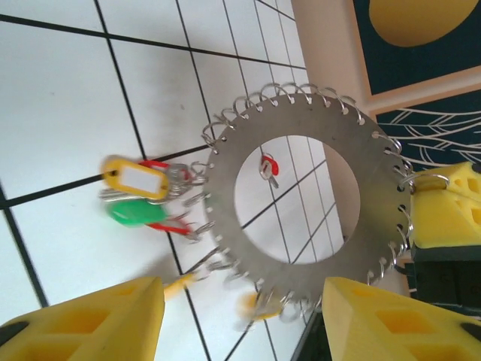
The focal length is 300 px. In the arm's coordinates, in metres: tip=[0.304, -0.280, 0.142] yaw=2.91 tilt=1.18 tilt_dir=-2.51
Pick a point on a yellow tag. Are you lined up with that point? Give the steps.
Yellow tag: at (124, 176)
Going straight down, the gripper lands at: (40, 285)
Error right in the image ≈ 0.040 m
Error up in the image ≈ 0.075 m
Image right, in the arm's axes = (cos(yaw), sin(yaw)) = (cos(2.91), sin(2.91)) = (-0.973, 0.230)
Image up, in the arm's axes = (-sin(yaw), cos(yaw)) = (-0.230, -0.973)
Move = error right × image right + error up × image up = 0.040 × (-0.973, 0.230) + 0.075 × (-0.230, -0.973) = (-0.056, -0.064) m
Target = tip + move = (0.304, -0.280) + (-0.056, -0.064) = (0.248, -0.344) m
Distance to move = √((-0.056)² + (-0.064)²) = 0.085 m
Lined up (within 0.02 m)? 0.085 ≥ 0.02, so no
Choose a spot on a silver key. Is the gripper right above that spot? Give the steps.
Silver key: at (266, 167)
Going straight down, the gripper lands at: (40, 285)
Error right in the image ≈ 0.251 m
Error up in the image ≈ 0.148 m
Image right, in the arm's axes = (cos(yaw), sin(yaw)) = (cos(2.91), sin(2.91)) = (-0.973, 0.230)
Image up, in the arm's axes = (-sin(yaw), cos(yaw)) = (-0.230, -0.973)
Move = error right × image right + error up × image up = 0.251 × (-0.973, 0.230) + 0.148 × (-0.230, -0.973) = (-0.278, -0.086) m
Target = tip + move = (0.304, -0.280) + (-0.278, -0.086) = (0.026, -0.366) m
Distance to move = √((-0.278)² + (-0.086)²) = 0.291 m
Lined up (within 0.02 m)? 0.291 ≥ 0.02, so no
